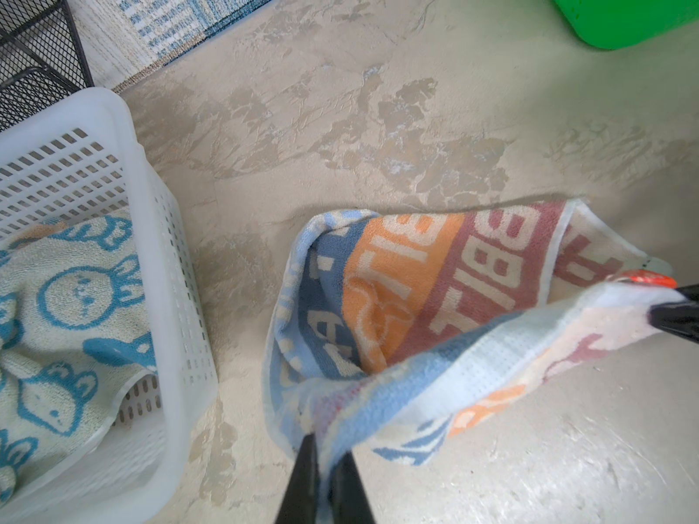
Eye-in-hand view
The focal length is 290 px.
> Which one's further back, the surface at (334, 19) or the surface at (283, 323)?
A) the surface at (334, 19) B) the surface at (283, 323)
A) the surface at (334, 19)
> Guess how far the surface at (618, 123) is from the lens.
A) 10 in B) 17 in C) 6 in D) 30 in
A) 10 in
> whether the surface at (288, 375) is farther from the viewer than the surface at (250, 274)
A) No B) Yes
A) No
